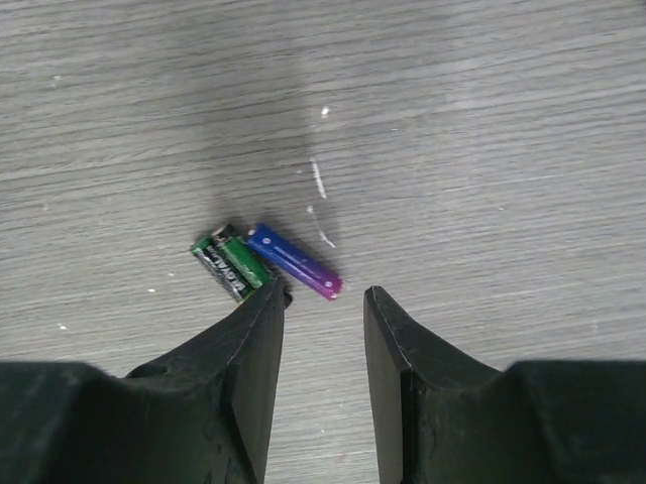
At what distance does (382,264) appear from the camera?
0.185 metres

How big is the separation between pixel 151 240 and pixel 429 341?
0.127 m

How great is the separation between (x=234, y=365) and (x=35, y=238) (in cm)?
14.1

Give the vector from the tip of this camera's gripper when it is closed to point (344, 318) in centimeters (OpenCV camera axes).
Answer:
(1.0, 1.7, 4.6)

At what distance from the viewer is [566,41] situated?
15.2 centimetres

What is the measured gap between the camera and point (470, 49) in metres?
0.152

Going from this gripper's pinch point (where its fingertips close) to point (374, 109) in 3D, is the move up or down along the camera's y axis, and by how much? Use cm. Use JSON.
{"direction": "up", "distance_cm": 6.6}

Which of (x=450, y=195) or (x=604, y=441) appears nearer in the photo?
(x=604, y=441)

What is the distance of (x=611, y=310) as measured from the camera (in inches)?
7.82

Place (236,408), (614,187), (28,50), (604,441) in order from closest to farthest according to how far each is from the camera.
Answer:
1. (604,441)
2. (236,408)
3. (28,50)
4. (614,187)

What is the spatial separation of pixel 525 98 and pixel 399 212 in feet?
0.205

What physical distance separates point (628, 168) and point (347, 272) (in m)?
0.121

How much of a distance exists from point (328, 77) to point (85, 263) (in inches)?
4.84

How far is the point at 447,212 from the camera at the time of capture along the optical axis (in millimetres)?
176

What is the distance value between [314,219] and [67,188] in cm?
9.5

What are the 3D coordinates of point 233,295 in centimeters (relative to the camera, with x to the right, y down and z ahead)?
(-3.7, 2.2, 18.3)

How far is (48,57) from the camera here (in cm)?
14.9

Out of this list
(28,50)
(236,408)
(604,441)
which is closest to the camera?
(604,441)

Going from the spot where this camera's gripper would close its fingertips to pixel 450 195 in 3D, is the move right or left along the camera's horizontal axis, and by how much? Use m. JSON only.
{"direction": "right", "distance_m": 0.051}

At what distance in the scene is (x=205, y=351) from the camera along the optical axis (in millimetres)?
87

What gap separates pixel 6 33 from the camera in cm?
14.6

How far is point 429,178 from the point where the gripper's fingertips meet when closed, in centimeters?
6.3

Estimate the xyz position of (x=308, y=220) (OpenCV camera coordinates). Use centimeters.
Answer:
(-0.6, -0.9, 17.6)

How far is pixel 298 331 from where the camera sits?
19.7 centimetres

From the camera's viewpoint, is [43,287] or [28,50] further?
[43,287]

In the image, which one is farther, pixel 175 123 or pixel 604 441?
pixel 175 123

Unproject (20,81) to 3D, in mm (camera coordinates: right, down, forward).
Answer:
(-104, -56, 152)
